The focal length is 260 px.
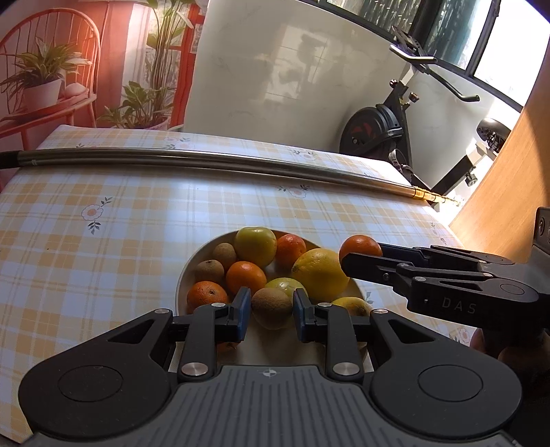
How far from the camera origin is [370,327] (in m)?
0.090

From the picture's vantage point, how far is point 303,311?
0.109 metres

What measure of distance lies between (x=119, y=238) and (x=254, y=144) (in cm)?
37.1

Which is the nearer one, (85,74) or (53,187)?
(53,187)

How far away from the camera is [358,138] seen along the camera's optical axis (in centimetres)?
138.6

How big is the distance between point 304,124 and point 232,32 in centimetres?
75.7

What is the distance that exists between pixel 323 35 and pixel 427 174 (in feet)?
3.269

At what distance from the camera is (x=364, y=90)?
1.427 metres

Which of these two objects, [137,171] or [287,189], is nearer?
[137,171]

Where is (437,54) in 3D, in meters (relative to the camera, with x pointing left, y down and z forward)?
(-1.138, -1.216, 1.149)

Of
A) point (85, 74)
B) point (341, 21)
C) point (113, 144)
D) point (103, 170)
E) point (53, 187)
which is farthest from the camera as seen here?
point (341, 21)

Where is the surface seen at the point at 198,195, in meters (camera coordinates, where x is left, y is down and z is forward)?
(0.105, -0.055, 0.361)

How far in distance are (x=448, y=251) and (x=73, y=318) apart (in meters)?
0.356

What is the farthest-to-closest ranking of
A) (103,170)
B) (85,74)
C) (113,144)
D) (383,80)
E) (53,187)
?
(383,80)
(85,74)
(113,144)
(103,170)
(53,187)

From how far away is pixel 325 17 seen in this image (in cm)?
105.0

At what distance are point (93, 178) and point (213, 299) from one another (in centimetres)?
28.5

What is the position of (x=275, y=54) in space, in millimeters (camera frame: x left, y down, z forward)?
(-26, -1007, 1193)

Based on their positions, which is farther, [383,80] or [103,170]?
[383,80]

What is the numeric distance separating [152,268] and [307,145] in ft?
5.309

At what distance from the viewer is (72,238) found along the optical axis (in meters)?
0.242

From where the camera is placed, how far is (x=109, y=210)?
0.291 meters

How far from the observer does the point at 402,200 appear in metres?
0.544

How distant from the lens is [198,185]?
0.379 m
